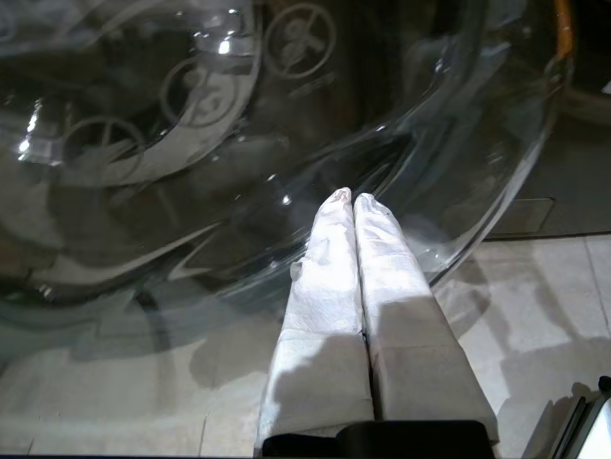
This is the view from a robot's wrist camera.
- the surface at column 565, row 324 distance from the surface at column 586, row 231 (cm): 18.7
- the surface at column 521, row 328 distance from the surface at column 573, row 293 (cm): 11.8
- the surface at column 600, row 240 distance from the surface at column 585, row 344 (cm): 21.0
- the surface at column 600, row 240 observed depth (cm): 82.2
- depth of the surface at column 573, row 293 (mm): 802
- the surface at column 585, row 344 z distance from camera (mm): 759
